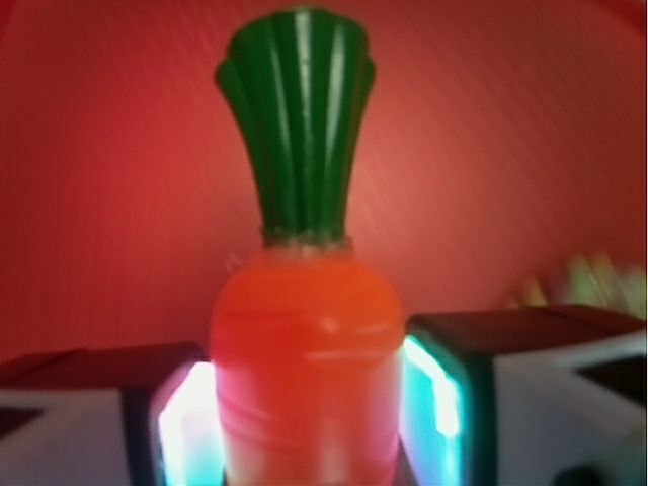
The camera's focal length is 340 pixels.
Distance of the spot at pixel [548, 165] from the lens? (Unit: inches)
5.4 inches
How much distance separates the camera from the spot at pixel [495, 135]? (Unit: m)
0.137 meters
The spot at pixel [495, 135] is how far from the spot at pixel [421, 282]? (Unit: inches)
2.8 inches
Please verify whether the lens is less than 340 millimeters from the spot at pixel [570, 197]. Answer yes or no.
yes
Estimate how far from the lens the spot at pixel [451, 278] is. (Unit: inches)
5.5 inches
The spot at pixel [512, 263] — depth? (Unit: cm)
13.9 centimeters
